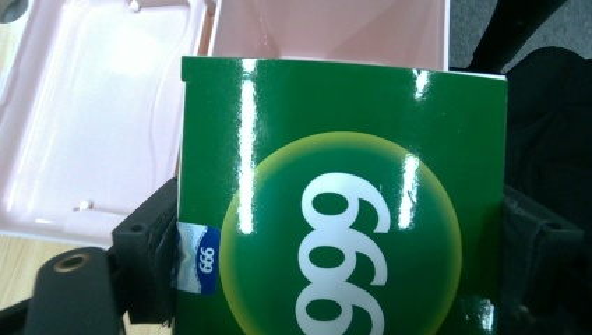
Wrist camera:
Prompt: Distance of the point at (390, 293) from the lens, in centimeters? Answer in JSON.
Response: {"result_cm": 7.1}

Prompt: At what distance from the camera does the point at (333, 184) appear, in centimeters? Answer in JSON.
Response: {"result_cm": 7.1}

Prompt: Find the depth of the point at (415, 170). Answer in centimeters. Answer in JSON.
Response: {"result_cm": 7.1}

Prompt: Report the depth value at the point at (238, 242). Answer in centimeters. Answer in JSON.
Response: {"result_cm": 7.2}

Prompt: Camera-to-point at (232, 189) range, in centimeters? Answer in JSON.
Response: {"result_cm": 7.2}

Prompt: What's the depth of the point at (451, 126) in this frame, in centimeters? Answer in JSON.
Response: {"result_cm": 7.1}

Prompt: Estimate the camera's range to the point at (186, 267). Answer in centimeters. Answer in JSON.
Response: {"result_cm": 7.2}

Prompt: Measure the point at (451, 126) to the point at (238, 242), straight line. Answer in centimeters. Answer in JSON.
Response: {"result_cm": 5.7}

